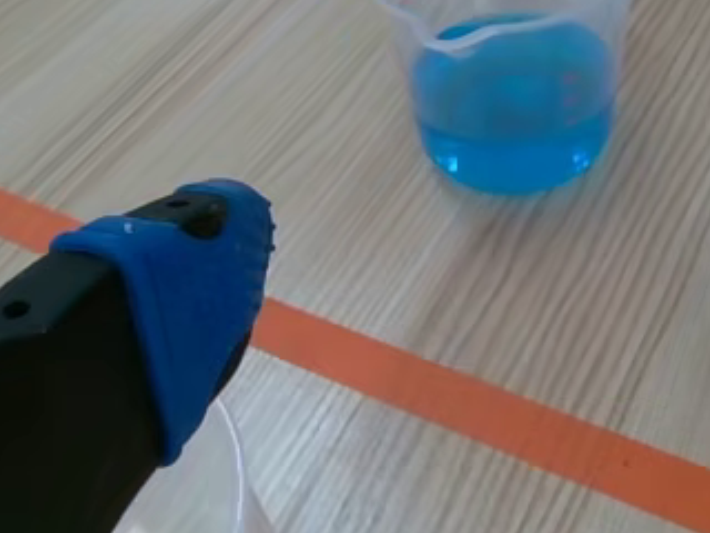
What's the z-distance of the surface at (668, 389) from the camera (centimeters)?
Estimated at 26.3 cm.
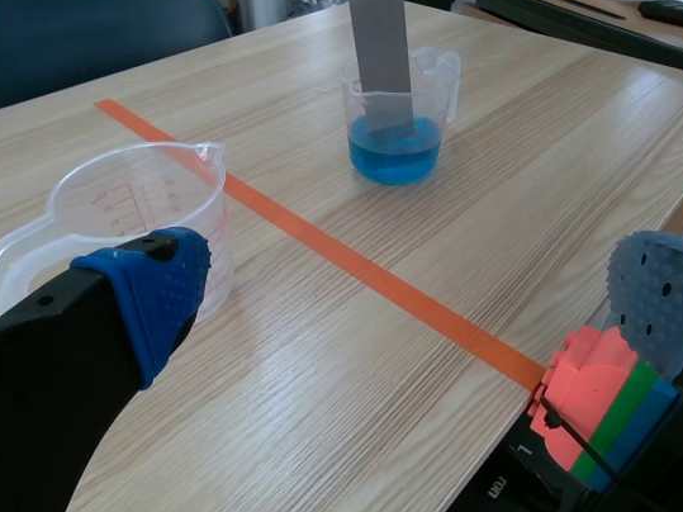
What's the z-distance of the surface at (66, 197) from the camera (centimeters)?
Estimated at 27.7 cm.
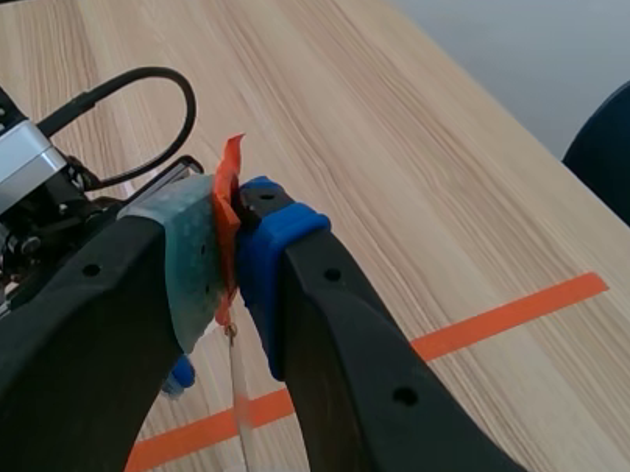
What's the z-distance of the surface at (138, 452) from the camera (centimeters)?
Estimated at 41.2 cm.
